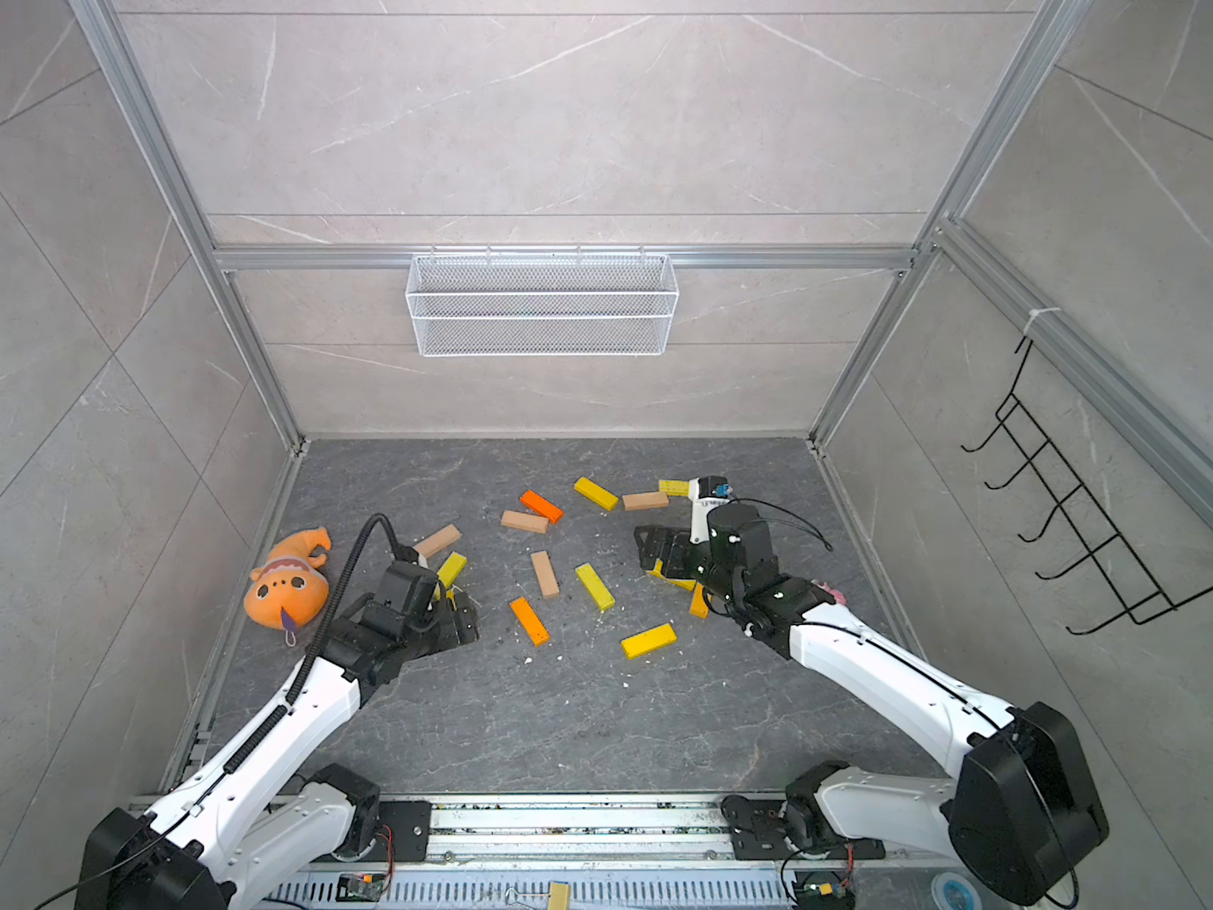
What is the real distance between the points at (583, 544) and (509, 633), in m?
0.227
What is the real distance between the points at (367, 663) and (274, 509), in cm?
74.0
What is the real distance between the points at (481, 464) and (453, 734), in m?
0.546
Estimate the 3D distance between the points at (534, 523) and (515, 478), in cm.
12.6
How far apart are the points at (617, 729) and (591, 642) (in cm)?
14.1
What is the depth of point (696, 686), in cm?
88.4
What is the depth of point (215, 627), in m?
0.990
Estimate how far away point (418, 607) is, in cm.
63.8
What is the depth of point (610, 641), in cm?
93.7
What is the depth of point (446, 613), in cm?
73.0
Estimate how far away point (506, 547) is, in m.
1.050
